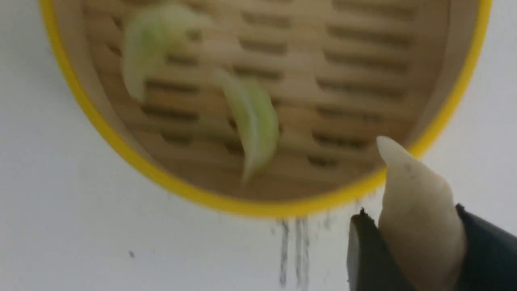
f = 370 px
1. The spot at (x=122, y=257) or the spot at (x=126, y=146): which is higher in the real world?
spot at (x=126, y=146)
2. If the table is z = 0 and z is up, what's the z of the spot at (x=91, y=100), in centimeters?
6.3
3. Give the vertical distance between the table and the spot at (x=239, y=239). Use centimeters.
0.0
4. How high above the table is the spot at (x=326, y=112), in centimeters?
3.4
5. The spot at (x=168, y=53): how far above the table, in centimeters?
4.1
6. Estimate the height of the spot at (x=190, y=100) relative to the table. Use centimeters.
3.2
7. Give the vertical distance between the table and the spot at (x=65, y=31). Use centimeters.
6.2
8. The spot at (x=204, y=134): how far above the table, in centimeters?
3.2
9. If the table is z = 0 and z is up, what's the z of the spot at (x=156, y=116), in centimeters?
3.3
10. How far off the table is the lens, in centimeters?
24.6
